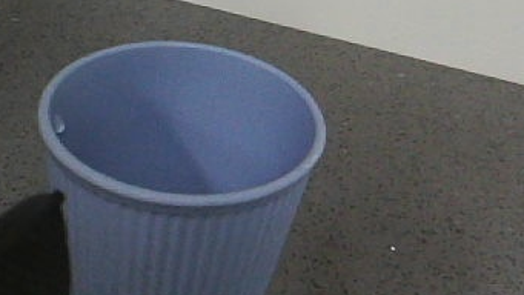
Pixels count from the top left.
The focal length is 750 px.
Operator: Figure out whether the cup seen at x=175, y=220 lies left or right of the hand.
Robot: left
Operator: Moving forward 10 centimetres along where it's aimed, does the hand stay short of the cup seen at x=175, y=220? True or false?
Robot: false
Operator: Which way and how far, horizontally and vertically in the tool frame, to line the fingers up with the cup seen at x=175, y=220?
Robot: 4.7 centimetres to the left, then 4.1 centimetres down
